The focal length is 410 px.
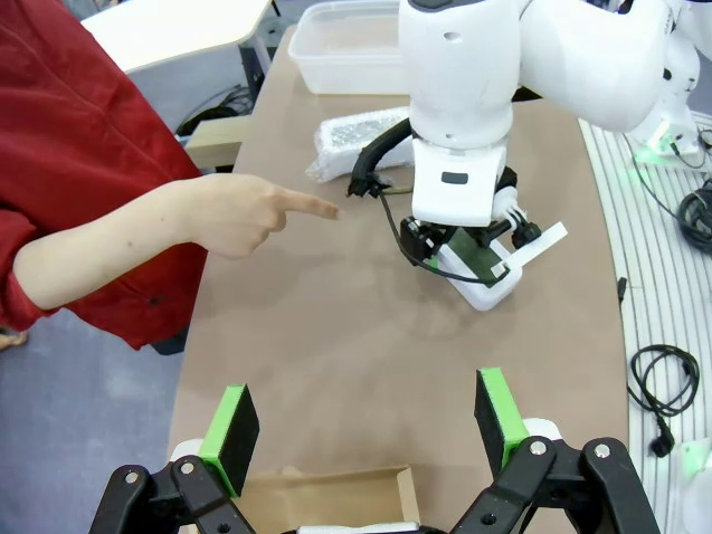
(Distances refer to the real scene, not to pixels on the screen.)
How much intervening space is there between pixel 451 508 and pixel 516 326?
24.0cm

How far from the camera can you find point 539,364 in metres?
0.46

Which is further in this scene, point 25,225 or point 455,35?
point 25,225

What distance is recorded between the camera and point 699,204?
2.105ft

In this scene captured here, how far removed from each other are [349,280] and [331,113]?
1.068 ft

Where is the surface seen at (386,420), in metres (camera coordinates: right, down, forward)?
(0.036, 0.183, 0.460)

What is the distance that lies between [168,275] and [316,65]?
428mm

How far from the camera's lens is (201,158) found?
5.514 feet

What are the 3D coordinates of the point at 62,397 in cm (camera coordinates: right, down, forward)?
(-139.6, 60.9, 149.6)

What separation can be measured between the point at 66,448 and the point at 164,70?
2435mm

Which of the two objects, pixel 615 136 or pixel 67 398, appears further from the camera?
pixel 67 398

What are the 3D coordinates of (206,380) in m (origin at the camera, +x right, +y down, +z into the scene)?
(-0.201, 0.151, 0.505)

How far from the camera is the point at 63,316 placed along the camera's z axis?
1684 mm

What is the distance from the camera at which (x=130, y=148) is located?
1.698 ft

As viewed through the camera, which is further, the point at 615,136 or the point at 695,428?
the point at 615,136

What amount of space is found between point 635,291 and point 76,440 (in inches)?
81.15

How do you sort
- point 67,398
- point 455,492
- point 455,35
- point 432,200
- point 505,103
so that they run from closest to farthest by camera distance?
point 455,35 → point 505,103 → point 432,200 → point 455,492 → point 67,398

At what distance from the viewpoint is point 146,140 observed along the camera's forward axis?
1.832 feet

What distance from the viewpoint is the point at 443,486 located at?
0.42m

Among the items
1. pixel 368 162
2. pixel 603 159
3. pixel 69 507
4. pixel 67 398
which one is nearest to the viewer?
pixel 368 162

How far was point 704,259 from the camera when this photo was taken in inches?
24.15

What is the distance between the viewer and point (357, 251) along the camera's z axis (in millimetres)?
561

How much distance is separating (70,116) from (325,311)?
1.437 ft
